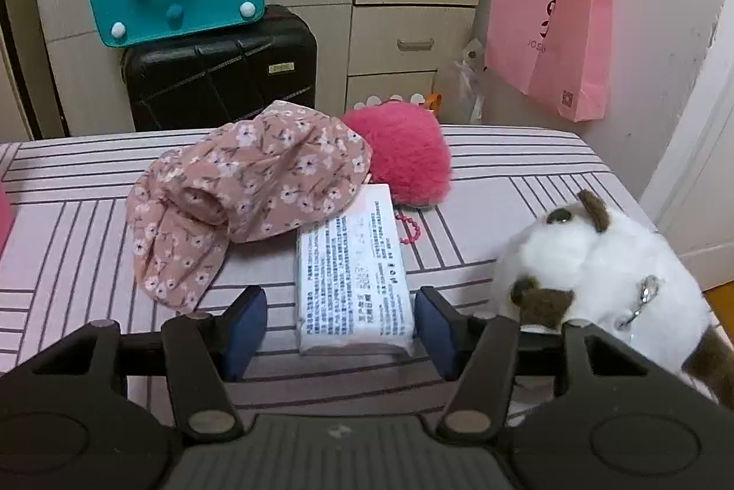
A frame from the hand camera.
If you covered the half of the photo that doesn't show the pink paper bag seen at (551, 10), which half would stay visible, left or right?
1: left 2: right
2
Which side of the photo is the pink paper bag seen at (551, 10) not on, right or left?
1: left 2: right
1
